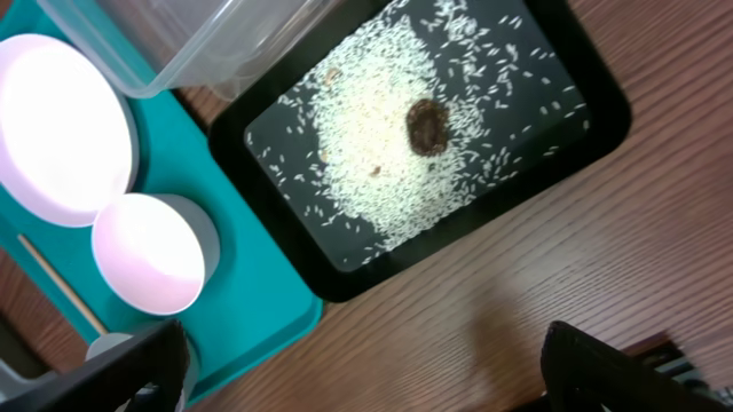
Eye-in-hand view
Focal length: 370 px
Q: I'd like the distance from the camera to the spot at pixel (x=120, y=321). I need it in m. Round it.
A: Around 0.44 m.
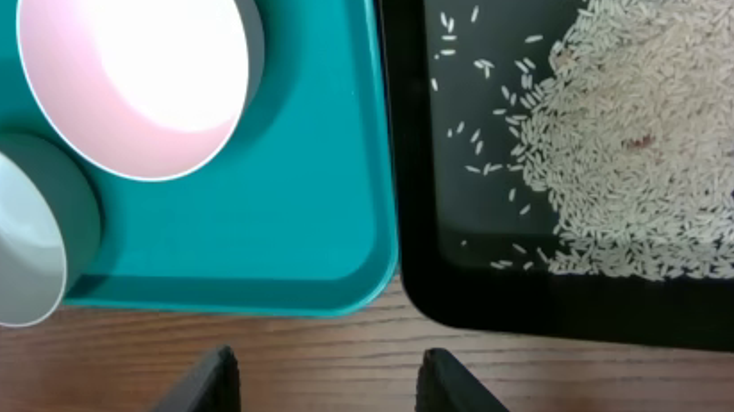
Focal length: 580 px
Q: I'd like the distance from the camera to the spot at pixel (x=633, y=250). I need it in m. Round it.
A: Around 0.27 m.
